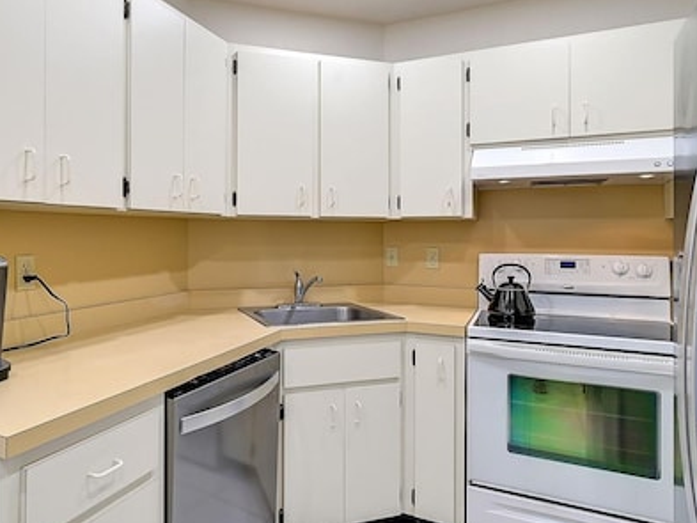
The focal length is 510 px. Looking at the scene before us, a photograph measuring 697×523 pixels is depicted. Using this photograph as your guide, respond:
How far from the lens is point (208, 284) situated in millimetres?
2606

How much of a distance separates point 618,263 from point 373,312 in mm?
1124

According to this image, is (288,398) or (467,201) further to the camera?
(467,201)

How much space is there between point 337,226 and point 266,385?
1.25 metres

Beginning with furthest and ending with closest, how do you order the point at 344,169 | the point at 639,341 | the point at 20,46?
the point at 344,169
the point at 639,341
the point at 20,46

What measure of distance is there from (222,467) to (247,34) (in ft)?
6.96

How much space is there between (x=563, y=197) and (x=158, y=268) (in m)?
2.00

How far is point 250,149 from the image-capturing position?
7.53 ft

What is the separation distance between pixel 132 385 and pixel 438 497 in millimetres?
1569

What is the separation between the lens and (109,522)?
47.2 inches

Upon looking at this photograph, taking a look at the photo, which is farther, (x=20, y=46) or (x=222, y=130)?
(x=222, y=130)

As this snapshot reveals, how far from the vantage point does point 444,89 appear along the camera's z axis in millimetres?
2553

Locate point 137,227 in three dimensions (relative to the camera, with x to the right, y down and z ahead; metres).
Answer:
(-0.95, -0.15, 2.18)

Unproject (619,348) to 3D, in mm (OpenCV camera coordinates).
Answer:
(959, 307, 2076)

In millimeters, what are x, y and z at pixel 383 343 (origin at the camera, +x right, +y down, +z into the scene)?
(136, 348, 2309)

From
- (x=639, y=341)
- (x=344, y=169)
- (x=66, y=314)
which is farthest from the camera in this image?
(x=344, y=169)

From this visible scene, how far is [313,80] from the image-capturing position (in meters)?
2.44

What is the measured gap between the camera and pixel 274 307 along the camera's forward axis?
8.81ft

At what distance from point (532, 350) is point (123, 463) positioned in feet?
5.10

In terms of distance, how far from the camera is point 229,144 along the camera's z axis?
223 cm

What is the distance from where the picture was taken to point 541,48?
2442 mm

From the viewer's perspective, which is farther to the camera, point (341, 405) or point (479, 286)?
point (479, 286)

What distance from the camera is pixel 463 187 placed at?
257 centimetres
